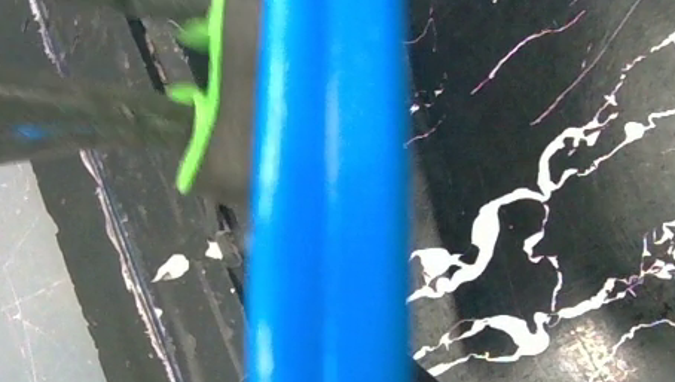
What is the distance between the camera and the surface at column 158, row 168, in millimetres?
Roughly 381 mm
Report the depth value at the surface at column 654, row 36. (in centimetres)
Roughly 24.1 cm
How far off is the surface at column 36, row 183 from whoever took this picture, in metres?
Roughly 0.438 m
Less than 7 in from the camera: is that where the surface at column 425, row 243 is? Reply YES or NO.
NO
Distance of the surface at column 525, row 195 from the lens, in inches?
Roughly 10.4 in
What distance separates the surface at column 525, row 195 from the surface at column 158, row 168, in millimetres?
Roughly 217 mm
